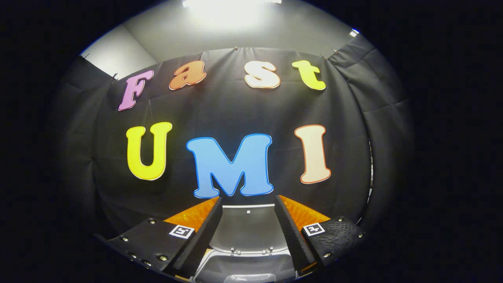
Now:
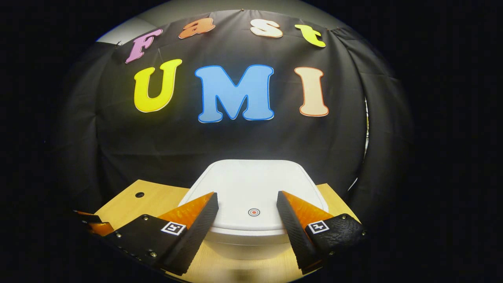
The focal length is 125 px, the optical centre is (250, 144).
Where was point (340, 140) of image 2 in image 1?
[344, 195]
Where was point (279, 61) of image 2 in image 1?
[277, 123]
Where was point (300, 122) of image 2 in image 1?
[301, 189]
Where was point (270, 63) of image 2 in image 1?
[268, 129]
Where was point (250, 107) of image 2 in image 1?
[248, 184]
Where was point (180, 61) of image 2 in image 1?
[170, 126]
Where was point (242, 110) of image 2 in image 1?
[239, 186]
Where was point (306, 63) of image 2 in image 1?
[307, 119]
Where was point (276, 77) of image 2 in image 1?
[274, 145]
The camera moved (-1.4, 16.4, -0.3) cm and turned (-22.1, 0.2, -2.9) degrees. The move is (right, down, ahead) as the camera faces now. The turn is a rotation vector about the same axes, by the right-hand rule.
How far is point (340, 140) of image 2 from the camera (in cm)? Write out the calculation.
Same point in image 1: (344, 195)
Lens distortion: too large to triangulate
Depth ≈ 57.4 cm
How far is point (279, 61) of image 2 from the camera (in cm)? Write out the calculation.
Same point in image 1: (277, 123)
Lens distortion: too large to triangulate
Depth ≈ 45.5 cm
